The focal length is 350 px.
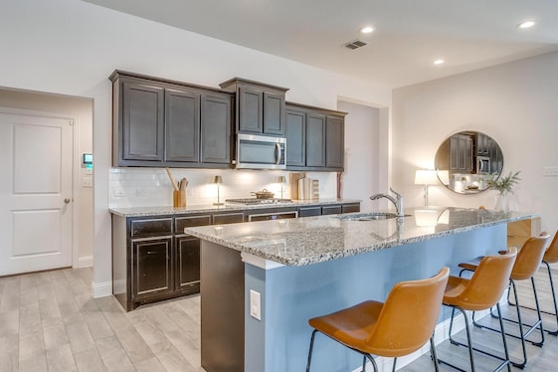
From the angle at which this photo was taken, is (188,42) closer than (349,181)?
Yes

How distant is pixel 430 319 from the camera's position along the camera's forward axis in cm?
146

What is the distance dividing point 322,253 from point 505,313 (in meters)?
2.70

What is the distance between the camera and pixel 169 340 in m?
2.60

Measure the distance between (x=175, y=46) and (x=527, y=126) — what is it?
15.8 ft

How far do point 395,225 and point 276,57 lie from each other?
11.2ft

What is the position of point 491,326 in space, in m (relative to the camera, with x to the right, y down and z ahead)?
(1.79, 1.18, 2.96)

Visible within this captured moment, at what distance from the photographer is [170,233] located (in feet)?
10.9

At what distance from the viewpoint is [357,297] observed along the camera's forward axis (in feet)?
6.71

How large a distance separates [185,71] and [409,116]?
13.5ft

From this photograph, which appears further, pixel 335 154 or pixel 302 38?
pixel 335 154

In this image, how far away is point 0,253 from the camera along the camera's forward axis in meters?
4.13

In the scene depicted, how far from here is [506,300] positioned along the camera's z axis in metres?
3.44

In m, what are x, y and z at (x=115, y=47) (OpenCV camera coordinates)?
(-1.71, -1.45, 3.55)

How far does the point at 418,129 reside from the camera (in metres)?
6.12

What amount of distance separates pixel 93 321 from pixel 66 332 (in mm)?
237

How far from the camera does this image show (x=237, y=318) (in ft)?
5.93

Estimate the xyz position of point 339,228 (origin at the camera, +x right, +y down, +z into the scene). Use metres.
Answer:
(0.37, 0.26, 2.13)

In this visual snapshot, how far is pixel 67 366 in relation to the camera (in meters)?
2.25

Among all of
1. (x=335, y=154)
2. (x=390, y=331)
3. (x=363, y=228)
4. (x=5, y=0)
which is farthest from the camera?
(x=335, y=154)

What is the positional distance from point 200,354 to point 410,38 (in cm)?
403

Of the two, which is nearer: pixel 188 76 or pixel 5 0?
pixel 5 0

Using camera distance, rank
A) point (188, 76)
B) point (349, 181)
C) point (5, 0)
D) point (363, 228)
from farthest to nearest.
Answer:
1. point (349, 181)
2. point (188, 76)
3. point (5, 0)
4. point (363, 228)
